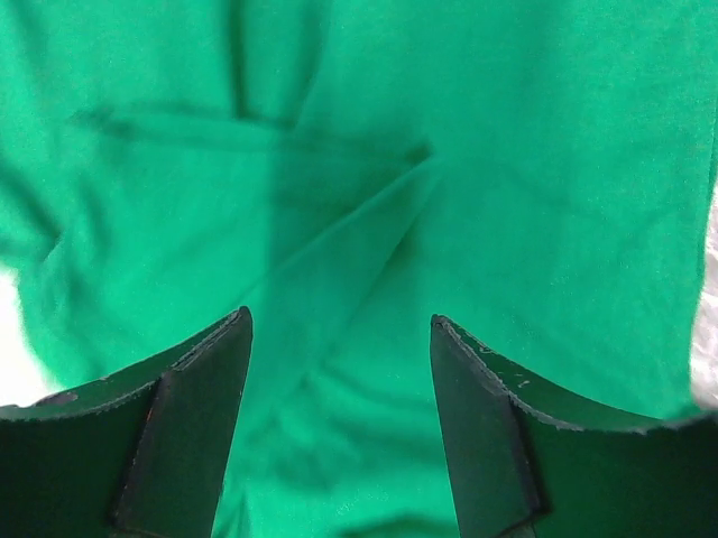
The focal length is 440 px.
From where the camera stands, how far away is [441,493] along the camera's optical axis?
0.21m

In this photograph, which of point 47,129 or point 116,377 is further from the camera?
point 47,129

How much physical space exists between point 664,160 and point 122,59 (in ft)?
0.76

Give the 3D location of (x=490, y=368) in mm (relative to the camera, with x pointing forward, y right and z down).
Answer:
(96, 29, 21)

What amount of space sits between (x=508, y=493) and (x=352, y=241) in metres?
0.13

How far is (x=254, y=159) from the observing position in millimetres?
191

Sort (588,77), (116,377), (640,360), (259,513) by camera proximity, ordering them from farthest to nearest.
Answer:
1. (259,513)
2. (640,360)
3. (588,77)
4. (116,377)

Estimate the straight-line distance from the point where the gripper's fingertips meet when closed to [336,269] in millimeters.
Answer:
51

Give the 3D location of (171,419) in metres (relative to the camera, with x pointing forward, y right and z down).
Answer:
(0.087, -0.037, 0.030)

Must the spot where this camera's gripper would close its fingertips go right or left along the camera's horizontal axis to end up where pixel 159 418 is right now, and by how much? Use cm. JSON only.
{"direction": "left", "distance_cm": 3.2}

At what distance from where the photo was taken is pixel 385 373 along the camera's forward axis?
8.06 inches

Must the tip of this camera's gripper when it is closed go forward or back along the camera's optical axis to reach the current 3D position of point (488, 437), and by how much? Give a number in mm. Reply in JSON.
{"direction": "back", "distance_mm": 66}

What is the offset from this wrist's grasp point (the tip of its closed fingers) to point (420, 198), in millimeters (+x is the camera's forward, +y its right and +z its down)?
(39, 33, -49)

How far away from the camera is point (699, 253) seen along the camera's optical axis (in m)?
0.18

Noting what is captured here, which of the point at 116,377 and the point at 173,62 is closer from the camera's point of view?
the point at 116,377

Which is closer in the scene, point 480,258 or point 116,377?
point 116,377

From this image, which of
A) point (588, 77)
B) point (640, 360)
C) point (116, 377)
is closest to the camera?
point (116, 377)

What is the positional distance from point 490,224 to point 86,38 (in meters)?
0.19

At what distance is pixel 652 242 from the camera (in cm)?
18.5

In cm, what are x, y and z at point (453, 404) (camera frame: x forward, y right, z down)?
(11.3, 2.5, 3.4)

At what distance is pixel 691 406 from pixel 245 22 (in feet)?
0.85

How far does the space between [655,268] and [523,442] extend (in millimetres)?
161

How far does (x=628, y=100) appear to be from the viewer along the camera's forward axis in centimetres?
17.6

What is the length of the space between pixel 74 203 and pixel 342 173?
0.12 meters

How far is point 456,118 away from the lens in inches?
7.15

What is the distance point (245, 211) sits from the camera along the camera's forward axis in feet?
0.64

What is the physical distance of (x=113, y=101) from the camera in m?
0.19
